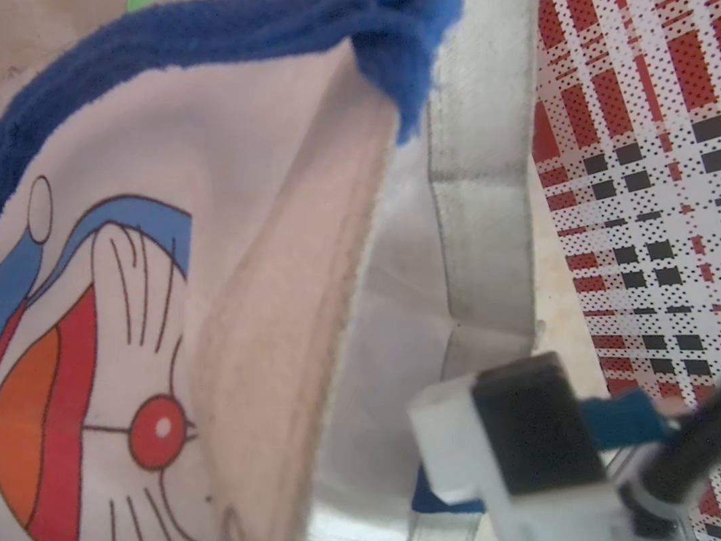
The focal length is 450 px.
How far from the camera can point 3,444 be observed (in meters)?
0.12

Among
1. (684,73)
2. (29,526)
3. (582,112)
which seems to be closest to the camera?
(29,526)

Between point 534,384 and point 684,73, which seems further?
point 684,73

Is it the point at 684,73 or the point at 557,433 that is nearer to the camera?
the point at 557,433

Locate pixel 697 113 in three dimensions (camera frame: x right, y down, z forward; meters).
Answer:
(0.320, -0.144, 0.547)

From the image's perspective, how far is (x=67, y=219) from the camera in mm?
127

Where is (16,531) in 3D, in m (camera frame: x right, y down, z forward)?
(-0.103, 0.074, 0.115)

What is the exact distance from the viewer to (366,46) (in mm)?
76

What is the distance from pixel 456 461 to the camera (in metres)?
0.14

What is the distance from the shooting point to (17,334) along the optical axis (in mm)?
129

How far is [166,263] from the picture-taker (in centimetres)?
11.0

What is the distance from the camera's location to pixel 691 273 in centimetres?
60.5

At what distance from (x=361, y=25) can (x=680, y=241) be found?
62.6 centimetres

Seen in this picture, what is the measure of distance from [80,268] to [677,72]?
0.60 metres

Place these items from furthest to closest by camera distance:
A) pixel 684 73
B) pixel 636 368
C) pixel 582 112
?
1. pixel 636 368
2. pixel 582 112
3. pixel 684 73

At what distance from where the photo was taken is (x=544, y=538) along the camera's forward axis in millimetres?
131

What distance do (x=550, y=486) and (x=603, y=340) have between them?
628 mm

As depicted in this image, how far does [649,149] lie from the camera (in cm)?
58.2

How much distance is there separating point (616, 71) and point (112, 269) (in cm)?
59.8

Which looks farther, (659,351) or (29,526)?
(659,351)

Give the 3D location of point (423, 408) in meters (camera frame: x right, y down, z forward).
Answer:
(0.017, 0.038, 0.141)

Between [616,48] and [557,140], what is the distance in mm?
103

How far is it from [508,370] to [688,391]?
0.63 meters
